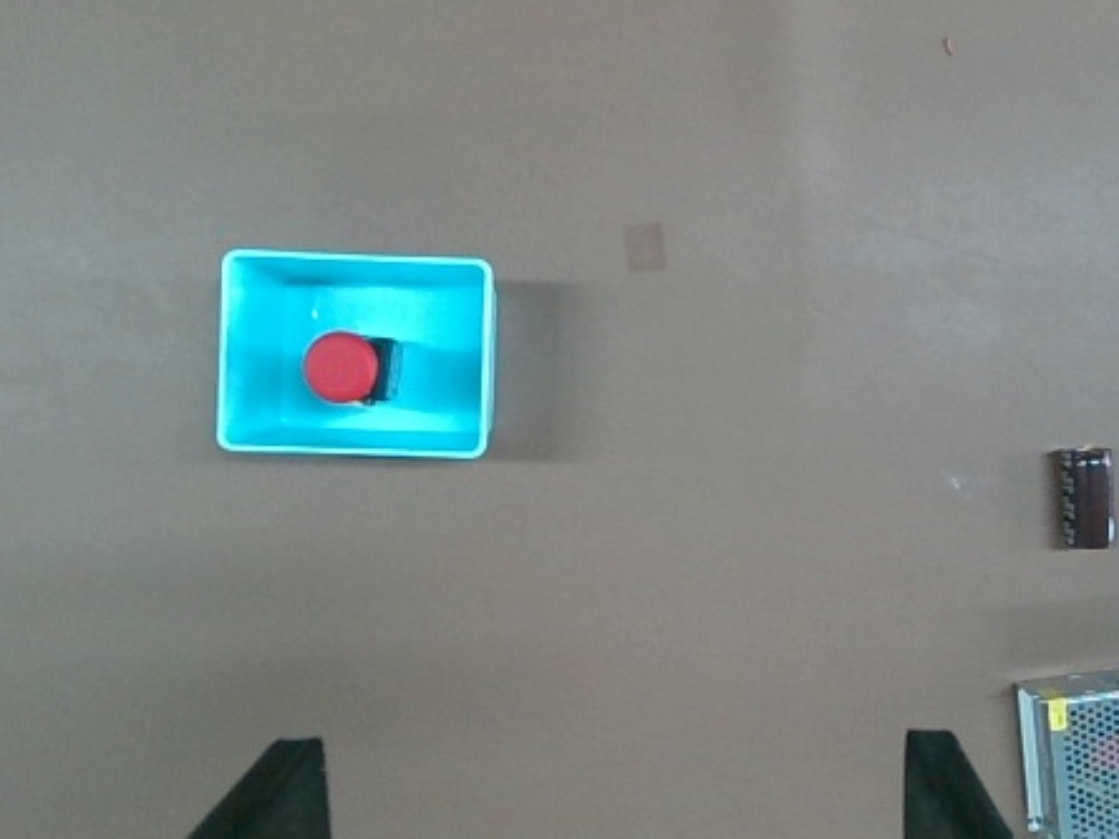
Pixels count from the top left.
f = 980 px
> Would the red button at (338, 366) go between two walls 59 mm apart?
yes
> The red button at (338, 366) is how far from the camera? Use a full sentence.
In camera coordinates, the red button at (338, 366) has a depth of 0.525 m.
